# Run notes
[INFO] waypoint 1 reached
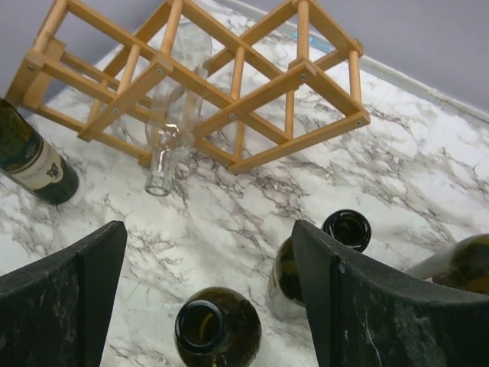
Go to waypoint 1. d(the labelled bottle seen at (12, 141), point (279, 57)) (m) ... 0.497
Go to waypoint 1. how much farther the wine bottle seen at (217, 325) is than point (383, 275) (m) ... 0.096
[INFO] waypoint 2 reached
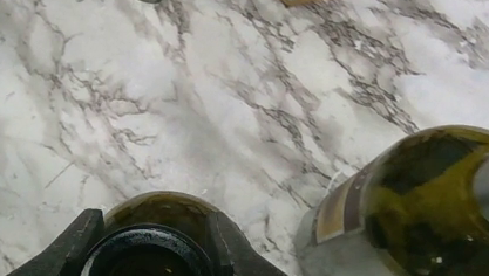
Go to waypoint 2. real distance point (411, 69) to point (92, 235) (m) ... 0.373
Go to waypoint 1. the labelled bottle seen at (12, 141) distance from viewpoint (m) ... 0.393
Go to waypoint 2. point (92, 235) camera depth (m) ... 0.121
